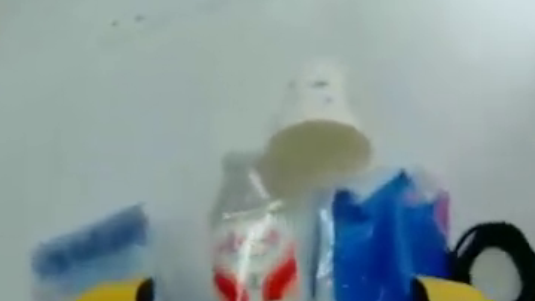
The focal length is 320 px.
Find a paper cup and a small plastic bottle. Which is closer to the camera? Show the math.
Paper cup: pixel (318, 145), depth ≈ 20.5 cm
Small plastic bottle: pixel (261, 239), depth ≈ 16.3 cm
Depths: 16.3 < 20.5
Closer: small plastic bottle
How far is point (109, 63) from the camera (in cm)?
30.7
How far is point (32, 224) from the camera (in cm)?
19.9
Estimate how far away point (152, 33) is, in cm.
33.7
